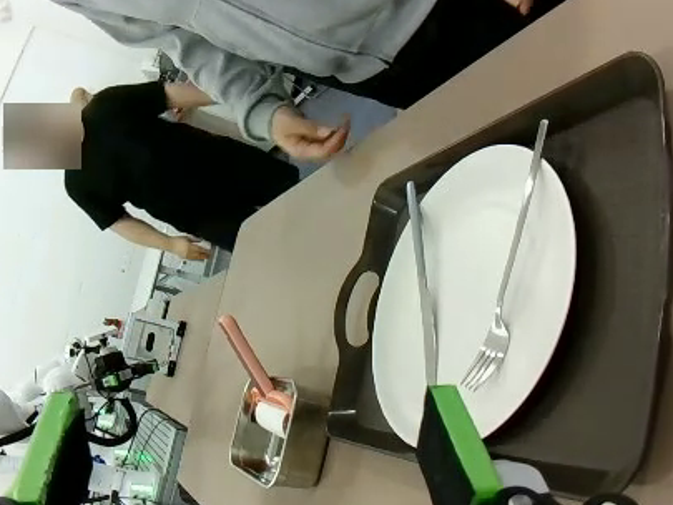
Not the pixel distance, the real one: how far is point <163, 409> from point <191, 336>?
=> 36.1 cm.
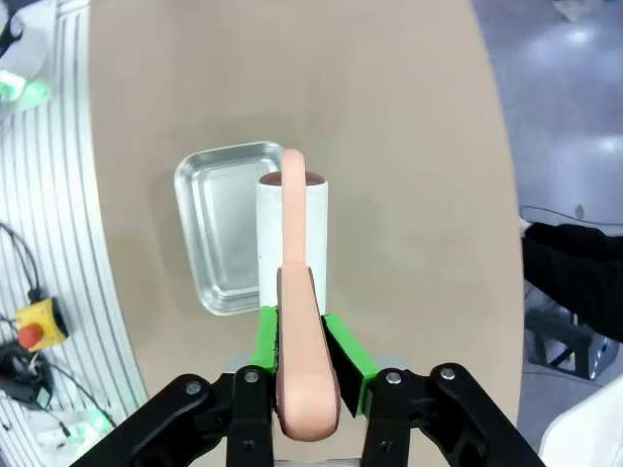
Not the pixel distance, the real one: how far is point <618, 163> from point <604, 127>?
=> 23.8 cm.
